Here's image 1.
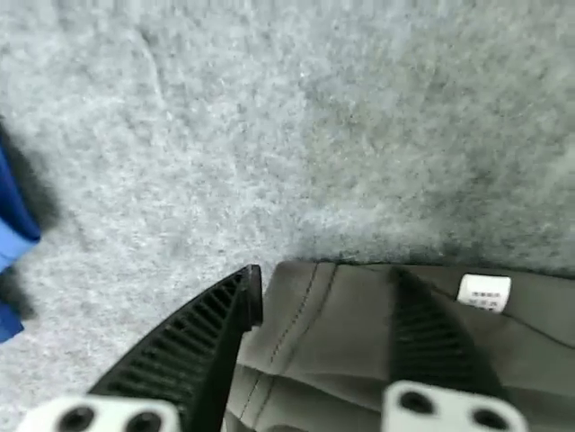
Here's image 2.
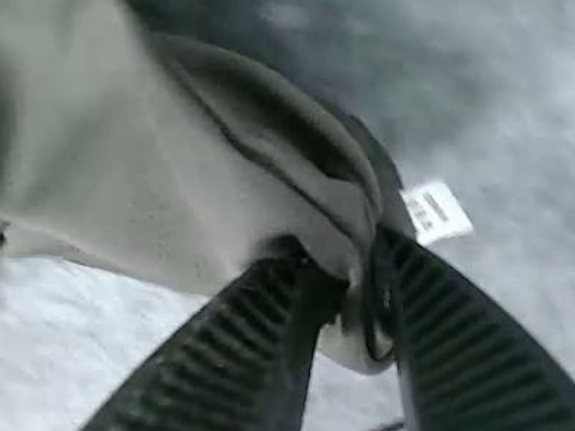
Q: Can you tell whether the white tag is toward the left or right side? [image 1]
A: right
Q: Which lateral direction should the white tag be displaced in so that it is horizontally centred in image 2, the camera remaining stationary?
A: left
